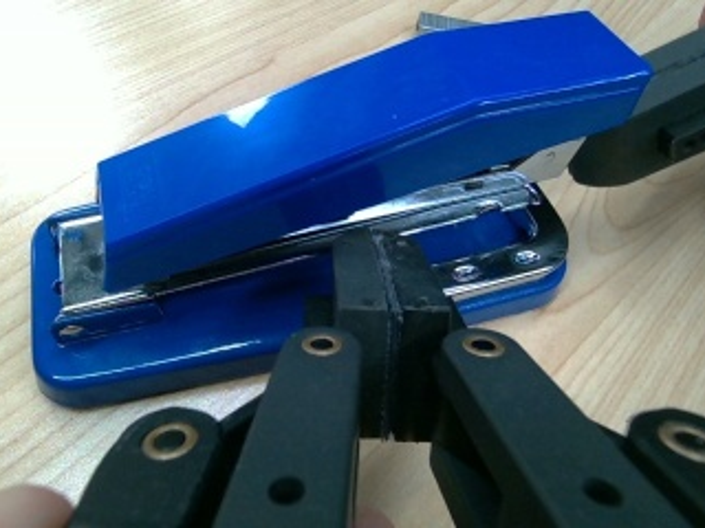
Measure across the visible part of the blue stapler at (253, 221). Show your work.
Real size ≈ 13.1 cm
Edges: (33, 272), (574, 148)
Size in the image = √((574 − 33)² + (272 − 148)²) = 555 px
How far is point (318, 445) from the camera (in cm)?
4.6
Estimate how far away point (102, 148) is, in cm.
14.6
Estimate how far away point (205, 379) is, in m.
0.107
